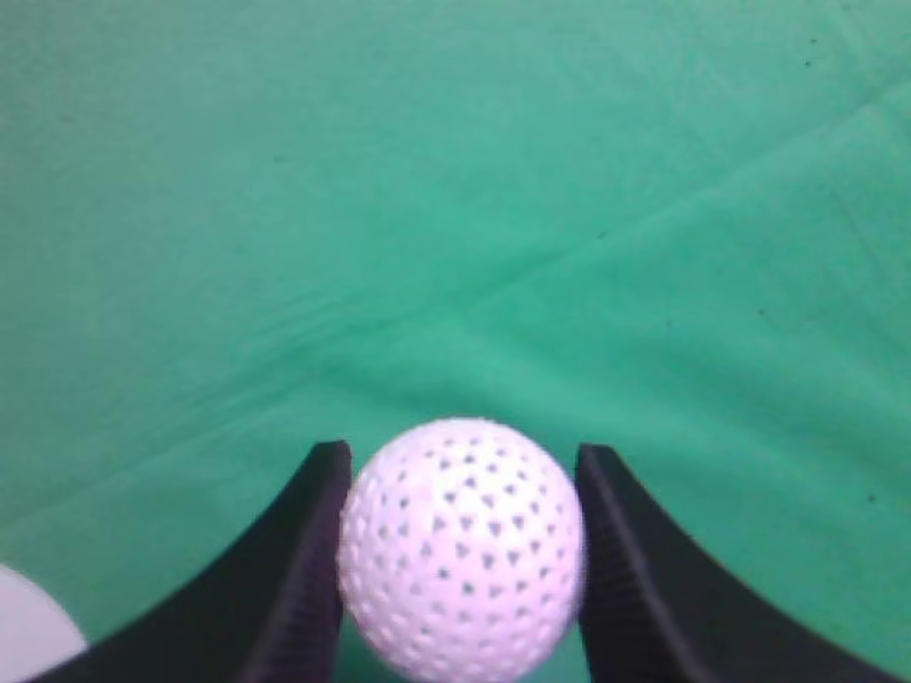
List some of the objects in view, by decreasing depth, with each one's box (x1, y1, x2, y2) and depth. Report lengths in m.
- white round object: [0, 565, 87, 683]; 0.242 m
- white round object: [337, 418, 585, 683]; 0.096 m

